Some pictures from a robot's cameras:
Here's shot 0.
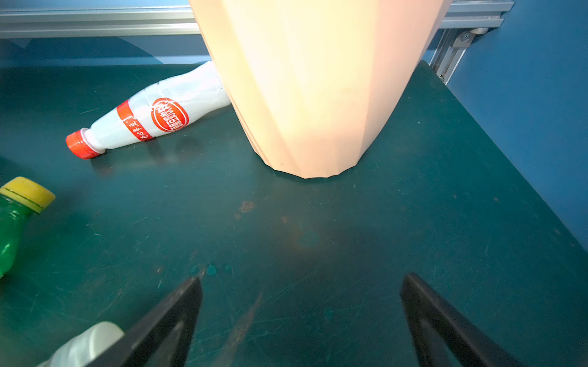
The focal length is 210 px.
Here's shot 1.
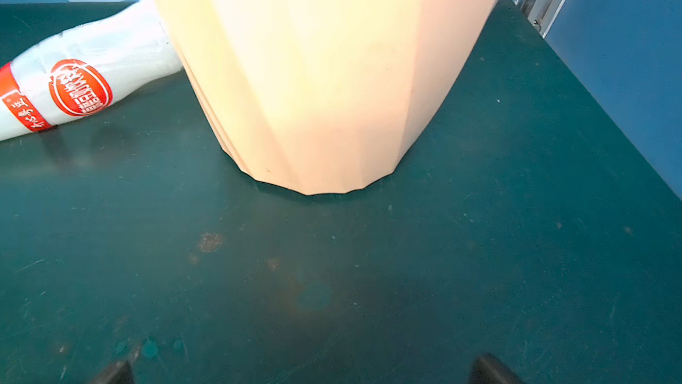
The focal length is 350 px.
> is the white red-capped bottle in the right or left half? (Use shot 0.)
left
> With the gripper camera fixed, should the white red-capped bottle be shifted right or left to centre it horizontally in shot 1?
right
